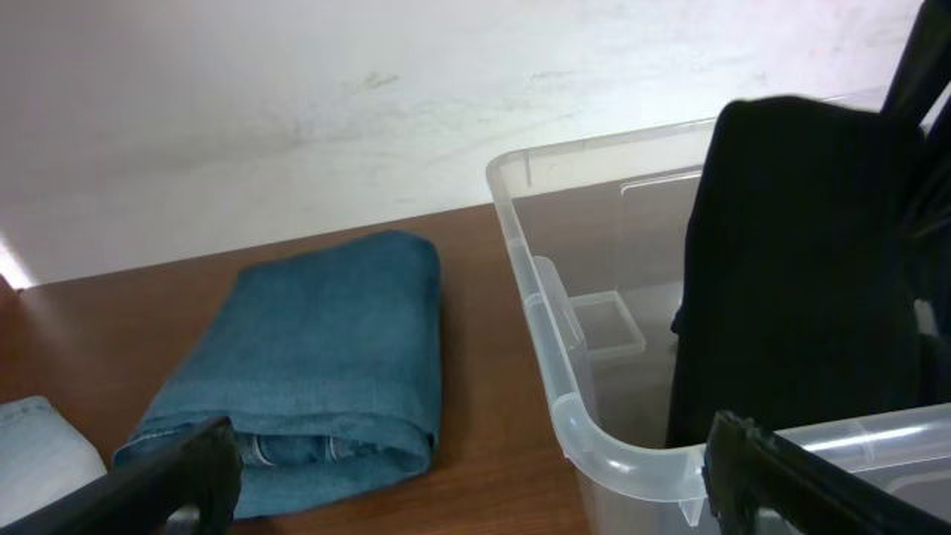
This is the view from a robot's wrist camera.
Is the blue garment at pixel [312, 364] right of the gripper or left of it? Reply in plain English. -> Left, judging by the image.
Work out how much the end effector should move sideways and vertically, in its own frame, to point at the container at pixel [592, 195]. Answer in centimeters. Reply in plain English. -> The in-plane displacement from the gripper axis to the container at pixel [592, 195] amounts to 8.8 cm to the right and 4.0 cm down.
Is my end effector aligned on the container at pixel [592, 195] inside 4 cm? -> no
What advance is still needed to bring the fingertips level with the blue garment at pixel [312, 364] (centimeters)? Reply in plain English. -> The blue garment at pixel [312, 364] is 18.6 cm ahead.
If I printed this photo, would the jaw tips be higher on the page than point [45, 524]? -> Yes.
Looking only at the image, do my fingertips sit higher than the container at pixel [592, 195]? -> No.
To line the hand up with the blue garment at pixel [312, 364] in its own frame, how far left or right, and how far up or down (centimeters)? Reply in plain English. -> Aligning the claw with the blue garment at pixel [312, 364] in the gripper's frame takes 10.8 cm to the left and 12.4 cm down.
